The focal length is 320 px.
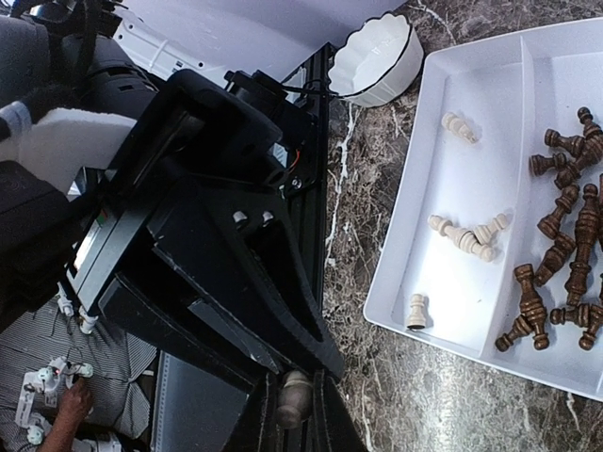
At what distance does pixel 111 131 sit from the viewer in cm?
8.4

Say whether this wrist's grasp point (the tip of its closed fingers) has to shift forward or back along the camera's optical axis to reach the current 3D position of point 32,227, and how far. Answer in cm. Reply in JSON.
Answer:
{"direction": "back", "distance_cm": 4.6}

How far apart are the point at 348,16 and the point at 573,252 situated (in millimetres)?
506

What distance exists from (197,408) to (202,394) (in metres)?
0.03

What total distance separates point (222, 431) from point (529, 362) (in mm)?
407

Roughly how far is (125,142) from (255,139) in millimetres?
46

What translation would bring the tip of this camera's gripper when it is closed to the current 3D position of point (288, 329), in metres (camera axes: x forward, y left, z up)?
(0.001, 0.002, 0.021)

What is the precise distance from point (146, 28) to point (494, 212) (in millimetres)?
424

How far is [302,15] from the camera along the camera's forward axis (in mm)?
489

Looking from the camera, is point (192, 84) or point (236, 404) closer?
point (192, 84)

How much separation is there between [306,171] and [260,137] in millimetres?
326

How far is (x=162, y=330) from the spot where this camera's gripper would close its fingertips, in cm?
4.6

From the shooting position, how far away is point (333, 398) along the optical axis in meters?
0.08

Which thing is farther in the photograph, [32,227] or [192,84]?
[192,84]

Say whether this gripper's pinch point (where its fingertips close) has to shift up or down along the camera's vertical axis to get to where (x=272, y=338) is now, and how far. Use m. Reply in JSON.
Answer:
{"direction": "up", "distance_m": 0.018}

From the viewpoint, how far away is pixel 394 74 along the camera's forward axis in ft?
1.03

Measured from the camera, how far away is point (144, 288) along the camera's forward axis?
0.09 metres

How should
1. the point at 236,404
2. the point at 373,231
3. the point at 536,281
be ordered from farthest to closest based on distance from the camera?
the point at 236,404, the point at 373,231, the point at 536,281

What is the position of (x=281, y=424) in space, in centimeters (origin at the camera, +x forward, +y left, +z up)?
(6.8, 0.3, -4.7)

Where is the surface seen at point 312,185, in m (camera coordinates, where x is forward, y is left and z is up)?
(0.418, -0.026, 0.054)

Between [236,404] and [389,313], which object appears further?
[236,404]

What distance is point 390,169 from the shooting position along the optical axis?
0.33 metres

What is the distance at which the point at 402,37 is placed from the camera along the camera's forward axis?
347 millimetres

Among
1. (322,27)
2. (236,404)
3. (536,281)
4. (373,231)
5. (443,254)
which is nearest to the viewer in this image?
(536,281)

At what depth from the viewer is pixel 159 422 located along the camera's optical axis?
0.59 meters

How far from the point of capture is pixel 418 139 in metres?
0.27

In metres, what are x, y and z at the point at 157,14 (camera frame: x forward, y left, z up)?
(0.491, 0.259, 0.407)
